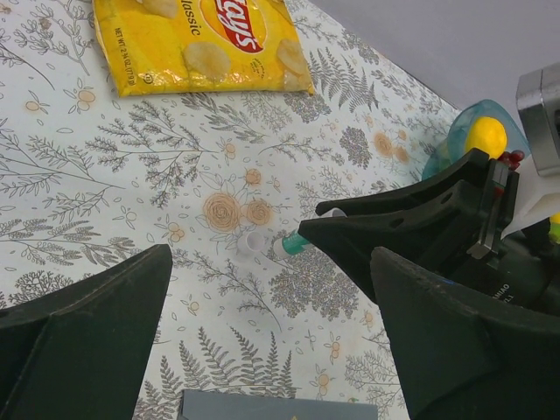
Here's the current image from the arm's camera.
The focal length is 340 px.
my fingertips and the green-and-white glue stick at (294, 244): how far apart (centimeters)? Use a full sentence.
From the fingertips, the distance to the green-and-white glue stick at (294, 244) comes to 13.9 centimeters.
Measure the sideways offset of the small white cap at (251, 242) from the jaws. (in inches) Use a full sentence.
For the fingers to line up with the small white cap at (251, 242), the hand should shift 0.8 inches left.
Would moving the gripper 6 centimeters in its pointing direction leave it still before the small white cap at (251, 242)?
yep
